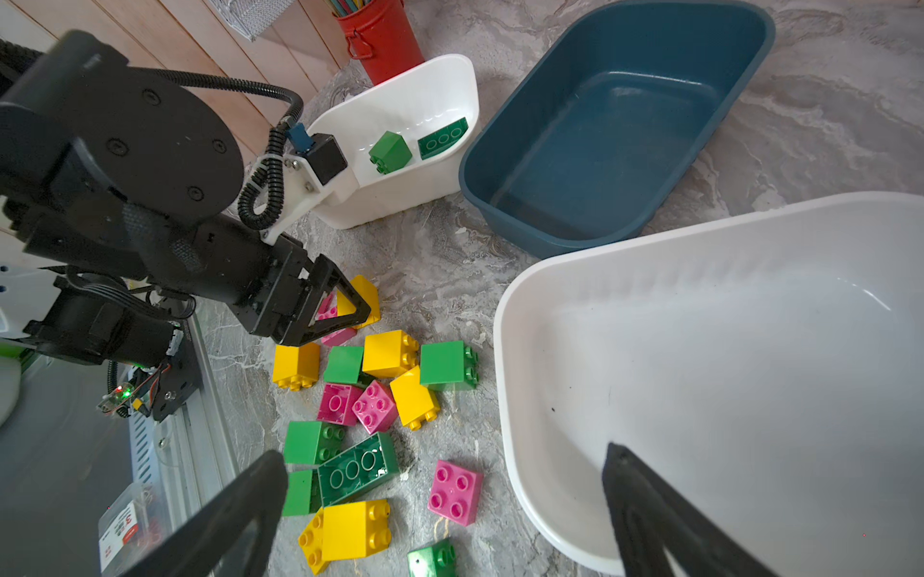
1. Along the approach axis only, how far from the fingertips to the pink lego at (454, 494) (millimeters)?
81 millimeters.
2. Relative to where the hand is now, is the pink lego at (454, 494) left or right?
Right.
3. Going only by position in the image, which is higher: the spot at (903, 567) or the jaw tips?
The jaw tips.
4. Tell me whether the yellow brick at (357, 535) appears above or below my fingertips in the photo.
Below.
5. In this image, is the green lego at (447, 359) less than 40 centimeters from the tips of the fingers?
Yes.
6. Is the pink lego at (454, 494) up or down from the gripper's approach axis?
Down.
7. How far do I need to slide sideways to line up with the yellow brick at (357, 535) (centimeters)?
Left: 5.8 centimeters.
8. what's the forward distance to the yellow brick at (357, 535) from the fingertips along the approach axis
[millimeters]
70 millimeters.
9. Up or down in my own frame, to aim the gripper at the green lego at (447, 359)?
Down.
